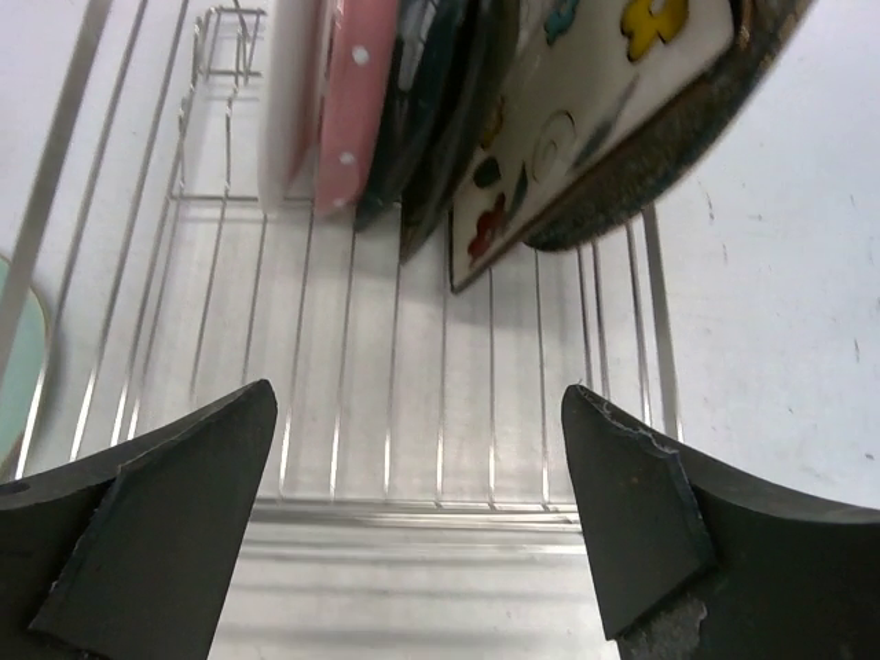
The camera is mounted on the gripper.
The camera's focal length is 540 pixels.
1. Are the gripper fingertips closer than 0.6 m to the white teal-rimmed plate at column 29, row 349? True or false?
True
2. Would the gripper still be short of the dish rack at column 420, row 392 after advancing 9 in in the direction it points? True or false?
False
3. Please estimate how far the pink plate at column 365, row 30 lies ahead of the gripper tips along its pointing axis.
0.16 m.
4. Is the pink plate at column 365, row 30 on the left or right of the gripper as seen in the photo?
The pink plate at column 365, row 30? left.
